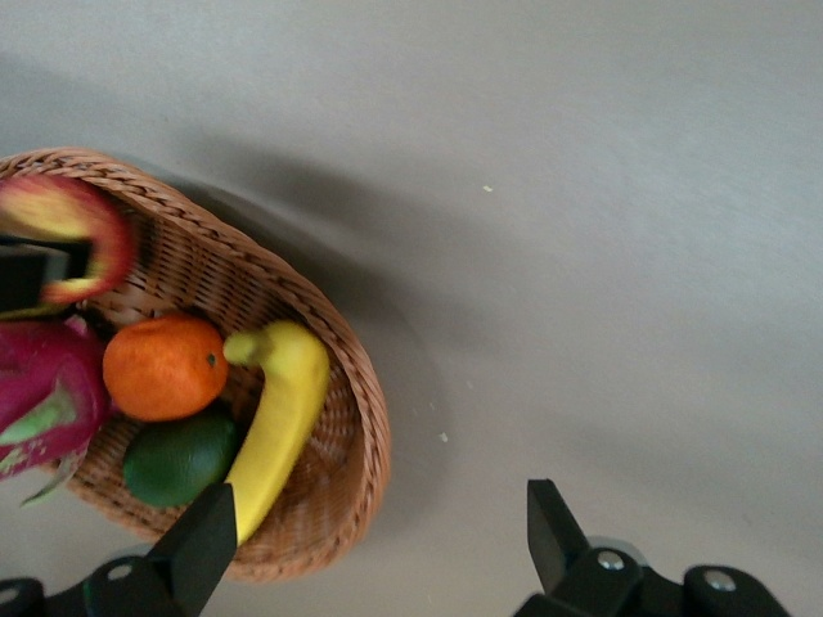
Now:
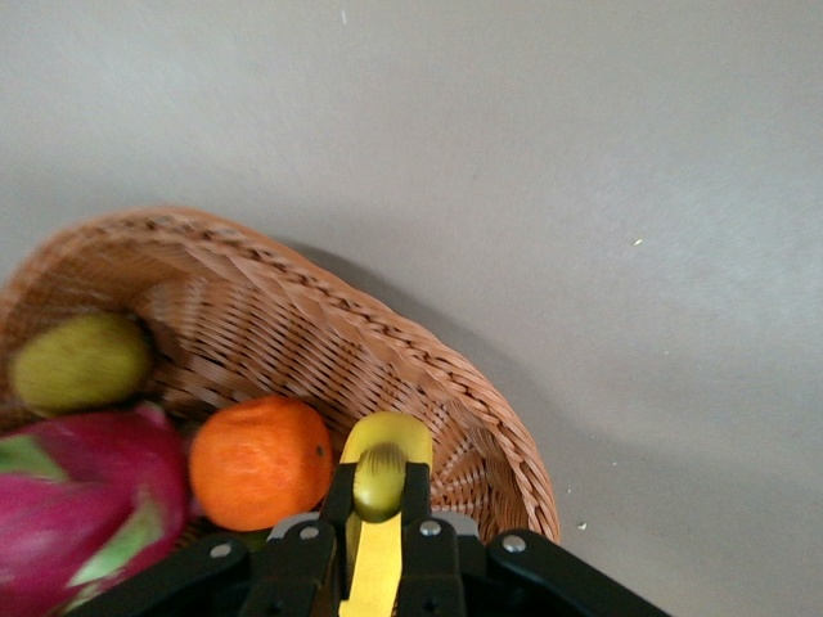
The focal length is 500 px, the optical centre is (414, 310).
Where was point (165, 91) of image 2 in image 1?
[84, 42]
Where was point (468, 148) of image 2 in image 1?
[342, 99]
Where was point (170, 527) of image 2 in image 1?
[85, 414]
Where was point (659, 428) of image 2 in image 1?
[508, 355]
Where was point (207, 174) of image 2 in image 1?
[125, 119]
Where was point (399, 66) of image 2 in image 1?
[281, 22]
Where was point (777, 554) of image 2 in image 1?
[607, 467]
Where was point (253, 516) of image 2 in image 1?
[151, 408]
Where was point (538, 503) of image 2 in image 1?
[371, 406]
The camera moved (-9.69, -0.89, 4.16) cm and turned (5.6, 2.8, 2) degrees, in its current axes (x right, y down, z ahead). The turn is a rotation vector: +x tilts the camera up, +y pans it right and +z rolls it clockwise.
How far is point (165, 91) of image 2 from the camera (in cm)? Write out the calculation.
Match in image 1: (84, 42)
Lens distortion: small
Without the rotation = (84, 42) rotated by (-5.6, -2.8, -2) degrees = (56, 106)
Shift in x = 56 - 165 = -109 px
Pixels from centre = 56 - 414 = -358 px
Depth = (focal length * move right - pixels from centre * move ahead) / shift = (500 * (-9.69) - (-358) * 4.16) / (-109) = (-4845 - (-1489.28)) / (-109) = -3355.72 / (-109) = 30.8 cm
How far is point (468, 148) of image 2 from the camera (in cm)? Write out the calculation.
Match in image 1: (342, 99)
Lens distortion: small
Without the rotation = (342, 99) rotated by (-5.6, -2.8, -2) degrees = (314, 156)
Shift in x = 314 - 468 = -154 px
Pixels from centre = 314 - 414 = -100 px
Depth = (focal length * move right - pixels from centre * move ahead) / shift = (500 * (-9.69) - (-100) * 4.16) / (-154) = (-4845 - (-416)) / (-154) = -4429 / (-154) = 28.8 cm
